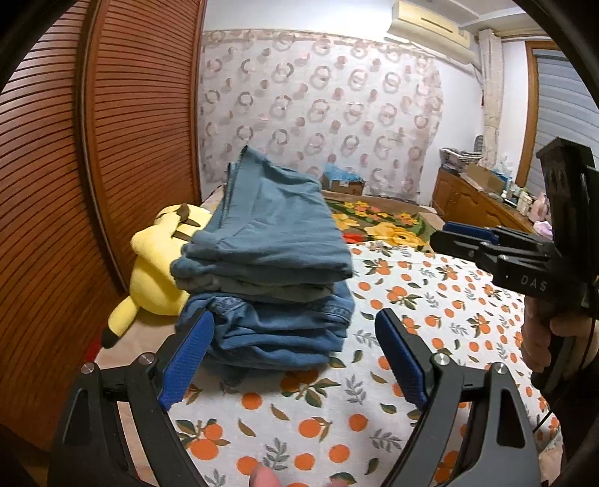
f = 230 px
- What's the front-to-back distance from the yellow plush toy at <157, 270> to the cluttered dresser at <483, 199>, relative to the camera, in meters?
- about 0.838 meters
- How far back from the lens is the spot at <477, 154>, in meters?
- about 1.491 meters
- How far apart, point to point, are the cardboard box at <343, 184> and the cluttered dresser at <483, 199>, in meters?
- about 1.157 meters
- Less than 0.88 meters between the lens and the curtain at <318, 112>? Return a boolean.
- false
- How much further away from here is the spot at <193, 196> than the wooden slatted wardrobe at <112, 150>, in meters?
- about 0.630 meters
- I want the one farther from the camera, the orange-print bedsheet at <431, 318> or the cardboard box at <343, 184>.
- the cardboard box
- What distance is the spot at <212, 68> from the camera at, in meters?
- about 1.445 meters
- Given the spot at <245, 402> and the spot at <307, 193>, return the one closer to the camera.
- the spot at <245, 402>
